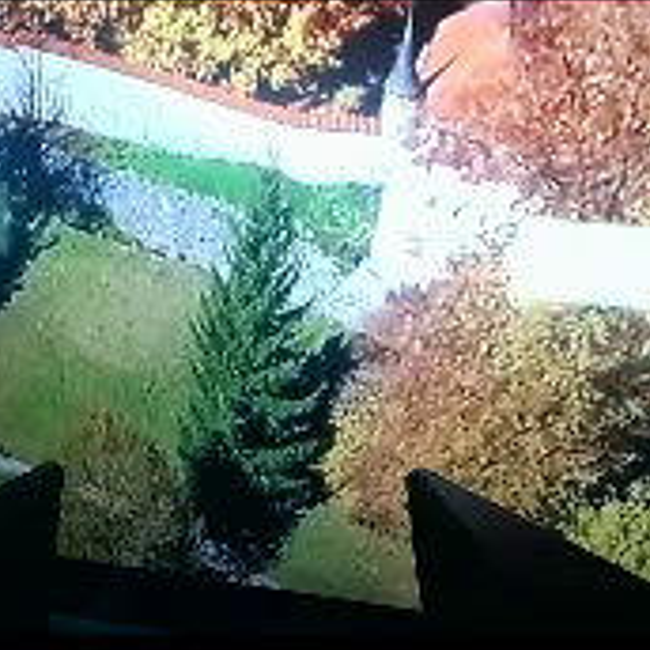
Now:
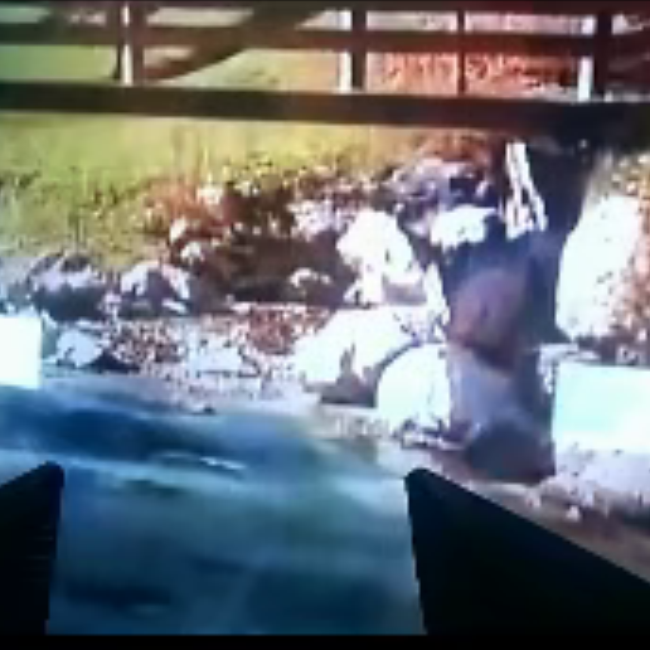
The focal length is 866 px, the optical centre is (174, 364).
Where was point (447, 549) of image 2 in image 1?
on the gripper
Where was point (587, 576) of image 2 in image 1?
on the gripper
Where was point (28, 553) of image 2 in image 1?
on the gripper
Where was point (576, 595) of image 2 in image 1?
on the gripper
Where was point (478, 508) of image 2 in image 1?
on the gripper
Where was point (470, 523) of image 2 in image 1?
on the gripper
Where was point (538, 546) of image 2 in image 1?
on the gripper
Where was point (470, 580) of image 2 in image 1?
on the gripper
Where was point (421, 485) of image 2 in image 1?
on the gripper
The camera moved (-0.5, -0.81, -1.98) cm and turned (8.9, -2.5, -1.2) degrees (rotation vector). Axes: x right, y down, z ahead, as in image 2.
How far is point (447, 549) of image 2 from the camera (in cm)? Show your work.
In image 1: it moves with the camera, so can't triangulate
Depth ≈ 14.4 cm
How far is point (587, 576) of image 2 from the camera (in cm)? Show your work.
In image 1: it moves with the camera, so can't triangulate
Depth ≈ 11.5 cm
